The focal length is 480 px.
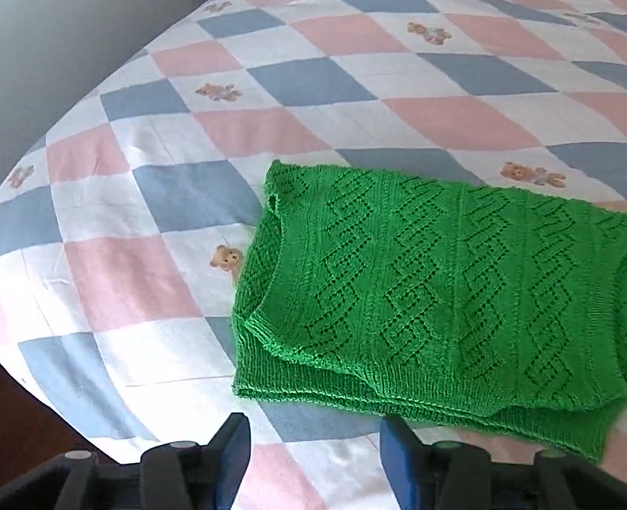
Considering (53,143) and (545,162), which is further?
(53,143)

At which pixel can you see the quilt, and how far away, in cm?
(325,57), 72.0 cm

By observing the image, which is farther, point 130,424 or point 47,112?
point 47,112

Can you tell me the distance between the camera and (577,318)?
37.5 cm

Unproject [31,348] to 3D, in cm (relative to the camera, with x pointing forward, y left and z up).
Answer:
(47.0, 32.1, -9.8)

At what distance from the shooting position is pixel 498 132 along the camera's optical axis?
0.581m

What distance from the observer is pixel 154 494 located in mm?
75

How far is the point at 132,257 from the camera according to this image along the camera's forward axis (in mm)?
495

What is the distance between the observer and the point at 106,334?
0.442 metres

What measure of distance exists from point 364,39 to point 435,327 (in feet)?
1.790

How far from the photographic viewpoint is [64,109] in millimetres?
1535

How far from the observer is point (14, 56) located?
1270 millimetres

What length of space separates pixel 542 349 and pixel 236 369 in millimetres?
257

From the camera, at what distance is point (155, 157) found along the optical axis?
0.603 m

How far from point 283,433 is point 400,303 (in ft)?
0.477

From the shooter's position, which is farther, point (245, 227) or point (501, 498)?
point (245, 227)

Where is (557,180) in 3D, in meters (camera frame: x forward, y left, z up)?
(0.509, -0.286, 0.094)

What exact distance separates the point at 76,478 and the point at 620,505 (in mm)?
103
